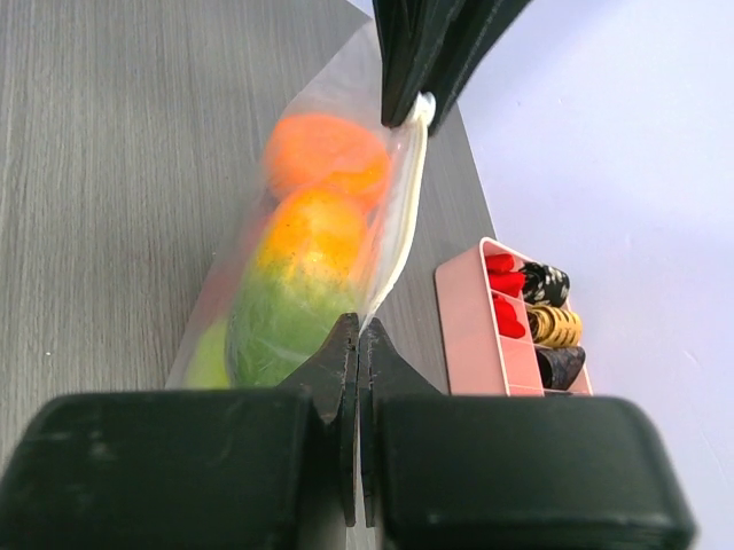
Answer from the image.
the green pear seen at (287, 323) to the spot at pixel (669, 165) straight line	63.3 centimeters
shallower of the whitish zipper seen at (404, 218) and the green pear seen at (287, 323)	The whitish zipper
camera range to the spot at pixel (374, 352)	10.9 centimeters
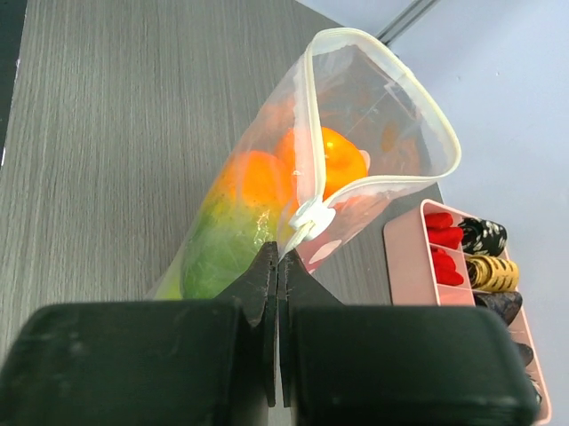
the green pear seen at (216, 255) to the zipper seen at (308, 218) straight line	7.5 centimeters
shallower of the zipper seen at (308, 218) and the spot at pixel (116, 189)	The zipper seen at (308, 218)
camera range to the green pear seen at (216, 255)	18.1 centimeters
